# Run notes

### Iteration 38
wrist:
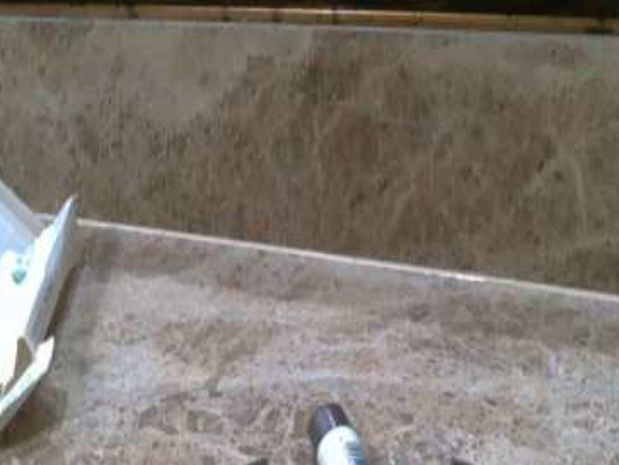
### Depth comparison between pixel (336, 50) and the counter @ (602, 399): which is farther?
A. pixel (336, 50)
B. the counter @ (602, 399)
A. pixel (336, 50)

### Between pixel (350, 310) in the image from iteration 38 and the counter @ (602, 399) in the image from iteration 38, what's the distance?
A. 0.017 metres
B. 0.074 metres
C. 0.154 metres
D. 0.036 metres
C. 0.154 metres

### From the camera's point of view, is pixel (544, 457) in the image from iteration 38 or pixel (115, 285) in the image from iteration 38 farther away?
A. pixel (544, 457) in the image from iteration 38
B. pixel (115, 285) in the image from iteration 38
B. pixel (115, 285) in the image from iteration 38


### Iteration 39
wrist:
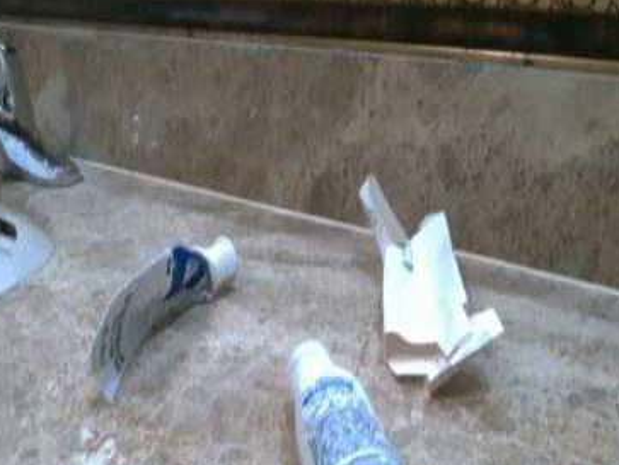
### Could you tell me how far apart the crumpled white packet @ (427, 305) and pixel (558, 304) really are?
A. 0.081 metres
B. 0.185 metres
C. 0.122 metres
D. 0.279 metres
C. 0.122 metres

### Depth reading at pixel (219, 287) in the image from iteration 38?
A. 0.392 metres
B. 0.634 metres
A. 0.392 metres

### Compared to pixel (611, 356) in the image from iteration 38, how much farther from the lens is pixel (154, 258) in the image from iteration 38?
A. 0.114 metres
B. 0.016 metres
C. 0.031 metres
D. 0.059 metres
A. 0.114 metres

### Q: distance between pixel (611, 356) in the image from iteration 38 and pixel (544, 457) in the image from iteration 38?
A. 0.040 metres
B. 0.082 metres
B. 0.082 metres

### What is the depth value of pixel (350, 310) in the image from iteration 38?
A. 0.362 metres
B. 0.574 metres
A. 0.362 metres

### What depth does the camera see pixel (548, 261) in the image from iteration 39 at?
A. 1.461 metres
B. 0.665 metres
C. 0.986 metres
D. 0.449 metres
D. 0.449 metres

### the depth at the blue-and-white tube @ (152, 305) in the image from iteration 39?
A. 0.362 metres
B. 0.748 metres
A. 0.362 metres

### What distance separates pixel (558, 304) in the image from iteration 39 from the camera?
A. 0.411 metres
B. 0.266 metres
A. 0.411 metres

